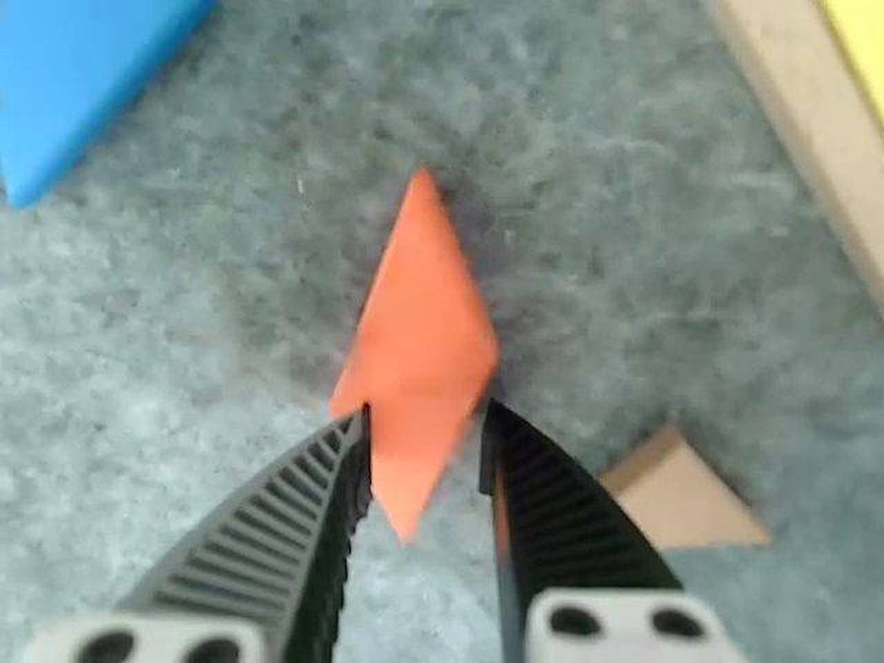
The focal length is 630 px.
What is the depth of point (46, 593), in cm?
14.2
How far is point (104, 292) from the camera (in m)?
0.113
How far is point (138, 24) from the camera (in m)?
0.090
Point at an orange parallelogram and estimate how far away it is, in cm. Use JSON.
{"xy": [416, 347], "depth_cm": 10.6}
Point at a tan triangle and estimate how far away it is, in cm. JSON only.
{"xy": [684, 499], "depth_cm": 12.2}
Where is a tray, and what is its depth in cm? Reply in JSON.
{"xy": [801, 125], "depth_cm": 9.2}
